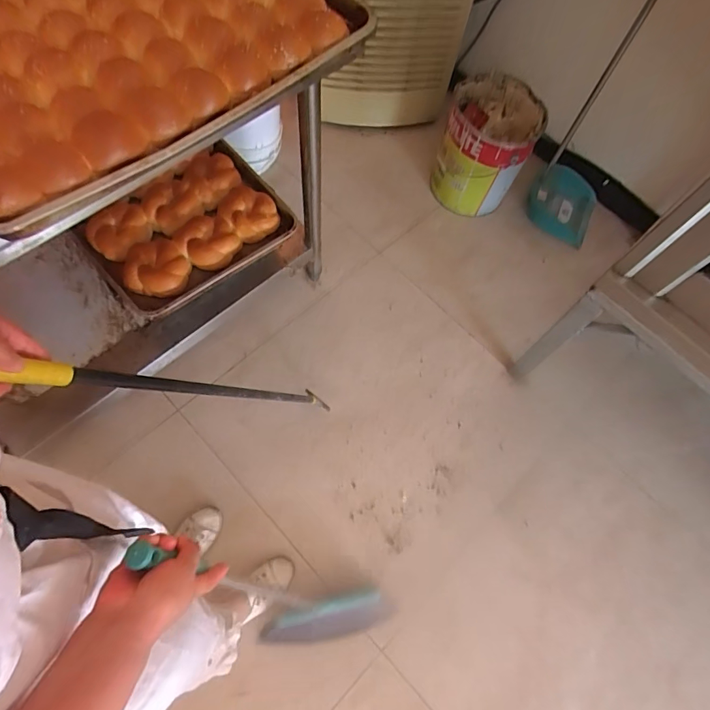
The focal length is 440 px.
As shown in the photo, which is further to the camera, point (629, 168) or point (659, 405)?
point (629, 168)

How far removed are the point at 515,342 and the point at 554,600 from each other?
0.733 metres

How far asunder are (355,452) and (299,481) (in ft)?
0.548

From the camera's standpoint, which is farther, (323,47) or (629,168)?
(629,168)

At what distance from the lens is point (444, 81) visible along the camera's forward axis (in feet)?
5.255

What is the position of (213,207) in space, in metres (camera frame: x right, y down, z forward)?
(-0.335, -0.347, 1.037)

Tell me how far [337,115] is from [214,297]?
4.220ft

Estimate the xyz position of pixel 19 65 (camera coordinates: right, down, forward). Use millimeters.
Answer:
(-400, -346, 525)

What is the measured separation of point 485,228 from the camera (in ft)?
5.051

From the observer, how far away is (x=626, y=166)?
4.487 feet

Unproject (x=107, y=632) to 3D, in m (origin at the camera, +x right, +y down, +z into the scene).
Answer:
(-0.187, 0.209, 0.331)

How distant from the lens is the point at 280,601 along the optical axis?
101.7 cm

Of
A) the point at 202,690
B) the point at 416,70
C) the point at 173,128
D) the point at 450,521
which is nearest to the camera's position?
the point at 173,128

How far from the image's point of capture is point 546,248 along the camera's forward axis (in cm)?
148.7

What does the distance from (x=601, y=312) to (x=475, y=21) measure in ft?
3.687

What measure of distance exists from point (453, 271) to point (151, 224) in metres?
0.913

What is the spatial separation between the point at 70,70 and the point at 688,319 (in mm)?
1013

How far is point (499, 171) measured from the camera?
1329mm

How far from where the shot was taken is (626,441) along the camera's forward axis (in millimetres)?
1221

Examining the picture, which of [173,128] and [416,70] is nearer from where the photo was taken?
[173,128]

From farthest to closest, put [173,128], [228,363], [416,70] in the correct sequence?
[416,70] → [228,363] → [173,128]

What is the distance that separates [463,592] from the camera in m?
1.071

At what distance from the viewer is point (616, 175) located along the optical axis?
1.401 metres
